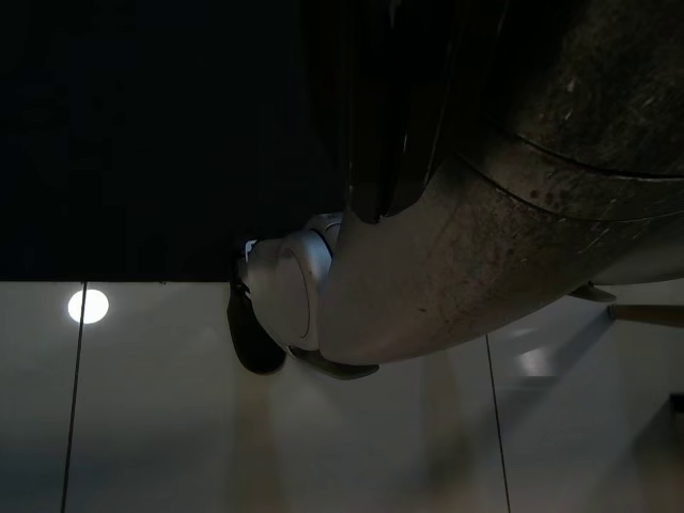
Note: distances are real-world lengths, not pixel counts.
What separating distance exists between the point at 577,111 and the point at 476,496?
666 millimetres

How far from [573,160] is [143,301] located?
53.2cm

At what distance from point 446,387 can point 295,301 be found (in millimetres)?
448

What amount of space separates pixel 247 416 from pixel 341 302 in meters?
0.399

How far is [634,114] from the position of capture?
0.229ft

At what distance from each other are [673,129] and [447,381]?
0.604m

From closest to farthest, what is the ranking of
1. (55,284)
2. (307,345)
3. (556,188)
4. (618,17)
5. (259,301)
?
(618,17) < (556,188) < (307,345) < (259,301) < (55,284)

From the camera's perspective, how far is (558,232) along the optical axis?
0.094m

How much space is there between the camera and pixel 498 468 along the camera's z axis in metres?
0.632

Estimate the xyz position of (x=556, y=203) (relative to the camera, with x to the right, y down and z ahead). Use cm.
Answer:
(4.5, -1.2, 8.7)

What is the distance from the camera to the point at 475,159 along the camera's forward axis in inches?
3.59

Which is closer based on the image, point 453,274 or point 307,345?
point 453,274

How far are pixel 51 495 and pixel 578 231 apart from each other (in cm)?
57.3

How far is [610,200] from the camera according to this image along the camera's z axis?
0.083m

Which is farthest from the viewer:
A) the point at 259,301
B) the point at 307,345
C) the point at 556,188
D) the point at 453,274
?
the point at 259,301

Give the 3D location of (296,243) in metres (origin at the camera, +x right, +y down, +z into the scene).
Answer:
(-0.025, -0.012, 0.242)

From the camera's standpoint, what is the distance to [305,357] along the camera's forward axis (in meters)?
0.288

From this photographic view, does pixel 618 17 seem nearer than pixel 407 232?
Yes

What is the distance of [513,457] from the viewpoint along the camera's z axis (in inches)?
25.40

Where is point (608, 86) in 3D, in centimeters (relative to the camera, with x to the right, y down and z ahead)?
(4.4, -2.9, 6.9)

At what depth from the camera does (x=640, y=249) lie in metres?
0.106

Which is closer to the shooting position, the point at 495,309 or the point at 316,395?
the point at 495,309

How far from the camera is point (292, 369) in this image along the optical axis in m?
0.558
